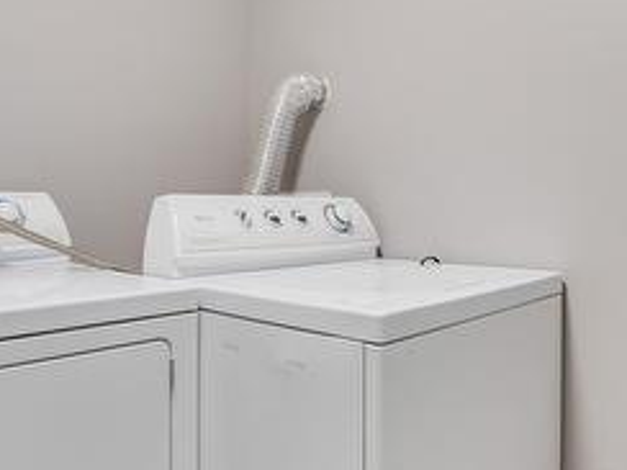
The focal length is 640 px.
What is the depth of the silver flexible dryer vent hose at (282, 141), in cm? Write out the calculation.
Edges: (308, 73), (264, 194)
Physical size ~ 37.5 cm
Apparent size = sqrt((308 - 264)**2 + (194 - 73)**2) = 129 px
Distance from the camera = focal length * physical size / apparent size = 640 * 37.5 / 129 = 186.0 cm
